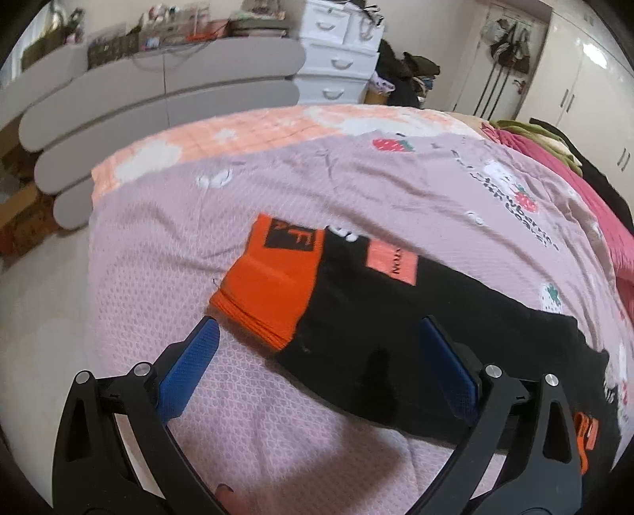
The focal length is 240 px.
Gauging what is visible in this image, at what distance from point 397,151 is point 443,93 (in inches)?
120.46

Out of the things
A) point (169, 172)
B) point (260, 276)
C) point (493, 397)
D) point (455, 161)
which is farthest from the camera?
point (455, 161)

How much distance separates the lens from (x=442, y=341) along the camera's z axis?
0.085 metres

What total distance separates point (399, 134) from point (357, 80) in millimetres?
1067

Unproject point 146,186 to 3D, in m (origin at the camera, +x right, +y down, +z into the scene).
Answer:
(-0.173, -0.066, 0.197)

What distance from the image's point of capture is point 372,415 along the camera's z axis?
0.114 m

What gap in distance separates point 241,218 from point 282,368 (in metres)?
0.118

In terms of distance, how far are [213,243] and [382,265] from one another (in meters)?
0.127

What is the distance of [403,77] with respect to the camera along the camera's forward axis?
1222 millimetres

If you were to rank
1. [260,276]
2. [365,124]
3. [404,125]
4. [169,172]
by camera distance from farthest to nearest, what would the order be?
[404,125] → [365,124] → [169,172] → [260,276]

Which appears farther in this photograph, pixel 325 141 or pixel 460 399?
pixel 325 141

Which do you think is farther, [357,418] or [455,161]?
[455,161]

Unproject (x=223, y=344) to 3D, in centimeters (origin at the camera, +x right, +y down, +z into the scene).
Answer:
(-5.4, 5.3, 12.7)

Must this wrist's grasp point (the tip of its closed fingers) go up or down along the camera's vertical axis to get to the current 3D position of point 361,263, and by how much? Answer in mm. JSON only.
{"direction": "up", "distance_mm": 27}

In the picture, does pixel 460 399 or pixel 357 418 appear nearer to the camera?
pixel 460 399

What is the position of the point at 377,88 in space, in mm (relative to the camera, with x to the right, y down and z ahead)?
(356, -962, 1164)

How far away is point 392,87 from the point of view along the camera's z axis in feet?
3.793

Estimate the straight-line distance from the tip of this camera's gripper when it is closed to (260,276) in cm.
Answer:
4.2

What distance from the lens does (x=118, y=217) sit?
16.8 centimetres

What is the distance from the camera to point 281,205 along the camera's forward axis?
20.4cm

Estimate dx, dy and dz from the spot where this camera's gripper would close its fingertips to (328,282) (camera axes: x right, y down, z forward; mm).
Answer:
(8, -15, 27)

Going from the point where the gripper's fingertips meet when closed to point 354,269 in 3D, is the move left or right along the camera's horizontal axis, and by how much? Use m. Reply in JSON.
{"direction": "right", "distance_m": 0.027}

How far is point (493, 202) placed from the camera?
0.298 m

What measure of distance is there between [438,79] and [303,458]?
10.259 feet

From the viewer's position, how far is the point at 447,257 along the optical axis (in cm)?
20.6

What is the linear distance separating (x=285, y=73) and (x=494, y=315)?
1119 mm

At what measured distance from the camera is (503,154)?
1.478ft
